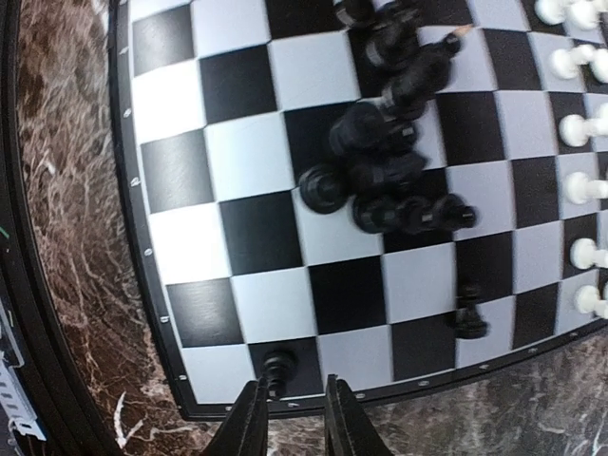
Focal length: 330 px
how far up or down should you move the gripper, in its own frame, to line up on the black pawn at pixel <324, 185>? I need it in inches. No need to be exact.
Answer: up by 2 in
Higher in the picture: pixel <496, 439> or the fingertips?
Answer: the fingertips
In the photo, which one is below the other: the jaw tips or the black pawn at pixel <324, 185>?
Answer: the jaw tips
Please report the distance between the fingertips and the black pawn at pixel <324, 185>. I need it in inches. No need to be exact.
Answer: 3 in
